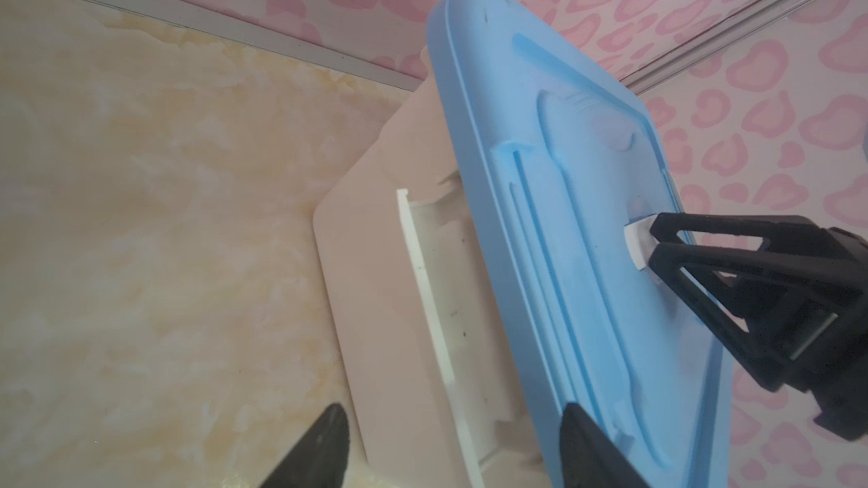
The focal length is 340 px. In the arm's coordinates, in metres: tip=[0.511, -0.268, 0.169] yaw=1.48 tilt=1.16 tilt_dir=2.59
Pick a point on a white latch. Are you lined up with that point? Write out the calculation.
White latch: at (640, 241)
Where the gripper would land if lowered straight down: (245, 426)
Error right in the picture: about 0.134 m
Error up in the picture: about 0.088 m
Picture right, in the arm's axes = (cos(yaw), sin(yaw)) = (cos(1.48), sin(1.48)) = (0.091, 0.996)
Picture up, in the arm's axes = (-sin(yaw), cos(yaw)) = (-0.996, 0.091)
Move = error right * picture right + error up * picture up = 0.134 * (0.091, 0.996) + 0.088 * (-0.996, 0.091) = (-0.075, 0.141) m
New position = tip + move = (0.511, -0.268) + (-0.075, 0.141) = (0.436, -0.127) m
Distance to move = sqrt((-0.075)^2 + 0.141^2) = 0.160 m
Lined up (within 0.02 m)? 0.160 >= 0.02, so no
